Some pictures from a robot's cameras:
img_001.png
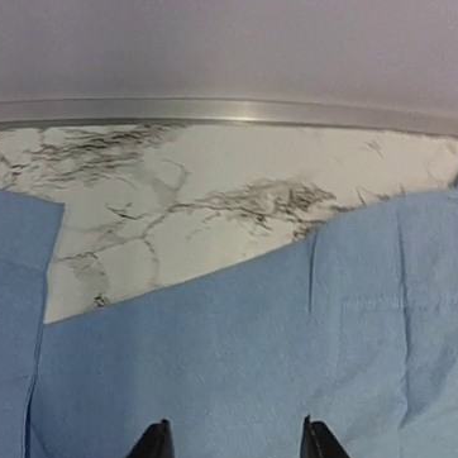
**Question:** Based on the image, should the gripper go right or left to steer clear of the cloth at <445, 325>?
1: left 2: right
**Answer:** 1

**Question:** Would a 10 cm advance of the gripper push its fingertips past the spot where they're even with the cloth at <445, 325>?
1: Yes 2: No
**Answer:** 2

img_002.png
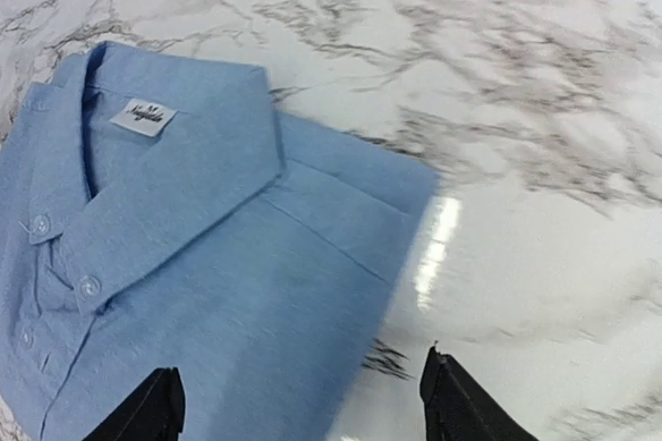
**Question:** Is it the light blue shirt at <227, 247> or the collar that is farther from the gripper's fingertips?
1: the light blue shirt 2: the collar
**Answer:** 2

